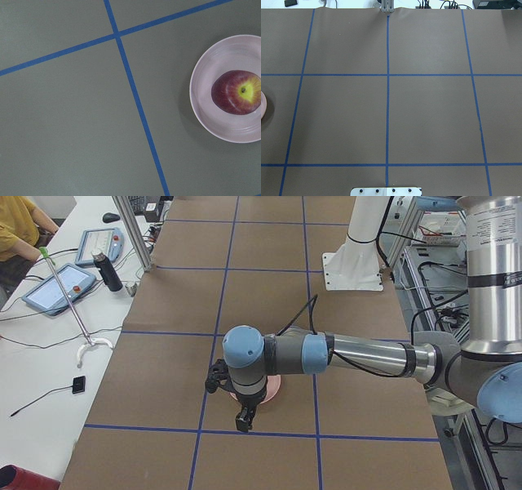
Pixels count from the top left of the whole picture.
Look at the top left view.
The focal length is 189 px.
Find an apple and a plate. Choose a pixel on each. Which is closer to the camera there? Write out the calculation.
Apple: pixel (237, 92), depth ≈ 30.4 cm
Plate: pixel (202, 84), depth ≈ 36.5 cm
Comparison: 30.4 < 36.5
Closer: apple
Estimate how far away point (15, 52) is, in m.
0.378
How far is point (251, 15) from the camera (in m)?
0.364
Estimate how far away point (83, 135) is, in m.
0.385
